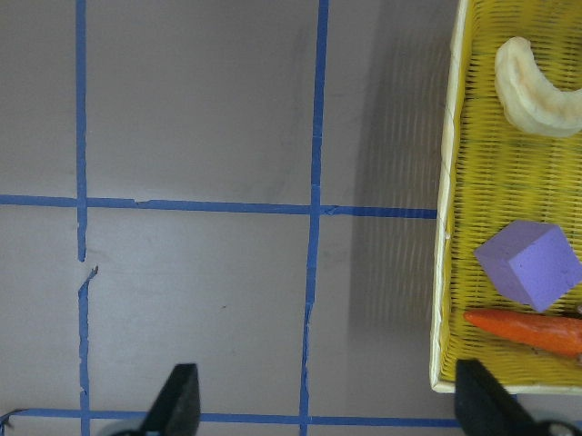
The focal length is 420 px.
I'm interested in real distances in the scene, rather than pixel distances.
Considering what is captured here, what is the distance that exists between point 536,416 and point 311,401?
262 mm

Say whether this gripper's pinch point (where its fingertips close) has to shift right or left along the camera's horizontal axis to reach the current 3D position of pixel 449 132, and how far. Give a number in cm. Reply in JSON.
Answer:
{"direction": "right", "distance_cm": 12.7}

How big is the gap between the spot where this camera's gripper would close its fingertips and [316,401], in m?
0.347

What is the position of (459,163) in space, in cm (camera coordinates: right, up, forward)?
(17.3, 5.9, 43.7)

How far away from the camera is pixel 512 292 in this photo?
41.5 cm

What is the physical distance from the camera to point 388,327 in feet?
1.529

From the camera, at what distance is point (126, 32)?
42.2cm

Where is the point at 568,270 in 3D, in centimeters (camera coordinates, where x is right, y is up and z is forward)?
(25.5, -4.7, 38.8)

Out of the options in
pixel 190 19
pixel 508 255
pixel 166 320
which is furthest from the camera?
pixel 166 320

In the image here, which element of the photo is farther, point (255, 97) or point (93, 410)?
point (93, 410)

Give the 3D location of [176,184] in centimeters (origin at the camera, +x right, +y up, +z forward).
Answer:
(-12.1, 3.6, 44.2)

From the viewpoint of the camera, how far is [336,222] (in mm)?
450

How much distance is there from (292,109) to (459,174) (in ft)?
0.611

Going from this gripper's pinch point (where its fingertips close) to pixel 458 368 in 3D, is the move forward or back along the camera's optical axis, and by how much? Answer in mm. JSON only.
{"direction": "back", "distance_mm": 18}

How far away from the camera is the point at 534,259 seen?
38.3 centimetres

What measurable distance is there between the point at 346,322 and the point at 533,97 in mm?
290

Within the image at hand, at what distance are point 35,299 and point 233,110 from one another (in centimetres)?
29.5

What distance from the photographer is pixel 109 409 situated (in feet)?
1.549

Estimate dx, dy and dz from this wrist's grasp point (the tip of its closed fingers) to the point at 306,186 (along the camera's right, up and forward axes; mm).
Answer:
(2, 93, 284)

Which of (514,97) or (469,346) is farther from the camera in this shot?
(469,346)

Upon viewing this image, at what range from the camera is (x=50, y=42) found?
16.61 inches

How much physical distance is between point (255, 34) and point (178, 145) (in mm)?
137

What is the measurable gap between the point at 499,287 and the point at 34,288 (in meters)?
0.493

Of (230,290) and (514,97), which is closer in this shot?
(514,97)

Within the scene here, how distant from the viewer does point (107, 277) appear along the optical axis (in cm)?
45.3

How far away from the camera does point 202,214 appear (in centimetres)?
44.6

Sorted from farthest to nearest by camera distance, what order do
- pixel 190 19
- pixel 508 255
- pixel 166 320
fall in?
pixel 166 320, pixel 190 19, pixel 508 255
